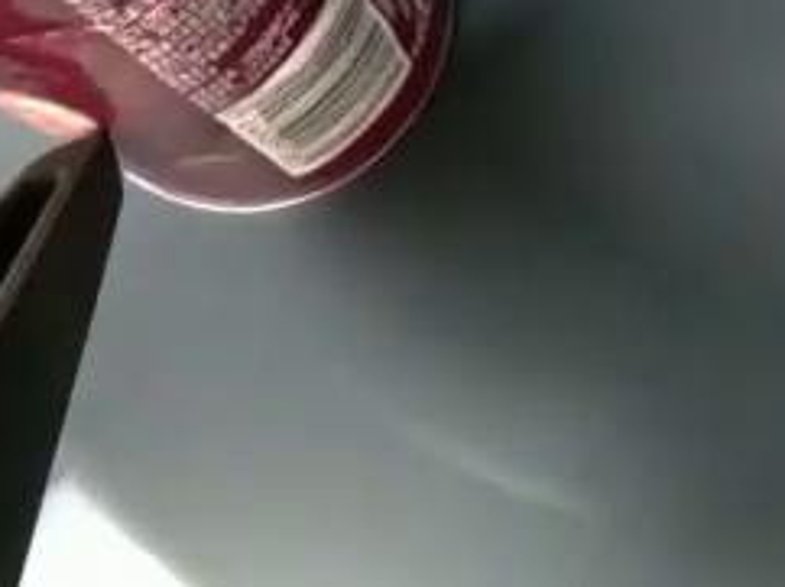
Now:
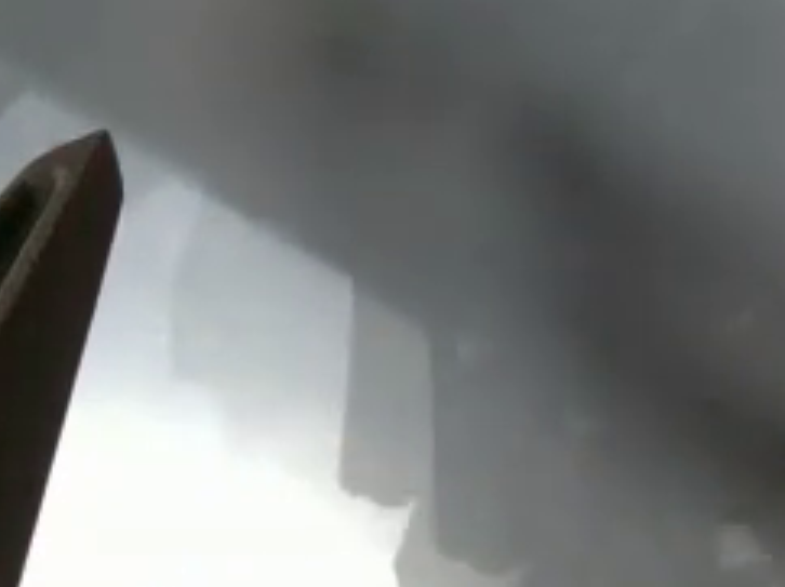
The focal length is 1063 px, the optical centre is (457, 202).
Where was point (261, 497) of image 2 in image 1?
out of view
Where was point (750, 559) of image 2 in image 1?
out of view
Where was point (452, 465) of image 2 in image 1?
out of view
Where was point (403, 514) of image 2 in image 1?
out of view
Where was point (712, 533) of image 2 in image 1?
out of view
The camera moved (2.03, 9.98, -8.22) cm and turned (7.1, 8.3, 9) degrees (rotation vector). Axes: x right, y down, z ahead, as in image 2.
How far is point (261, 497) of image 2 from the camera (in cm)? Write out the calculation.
Match in image 1: out of view, so can't triangulate
Depth ≈ 21.3 cm
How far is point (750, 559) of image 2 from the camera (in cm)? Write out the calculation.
Match in image 1: out of view, so can't triangulate
Depth ≈ 20.7 cm
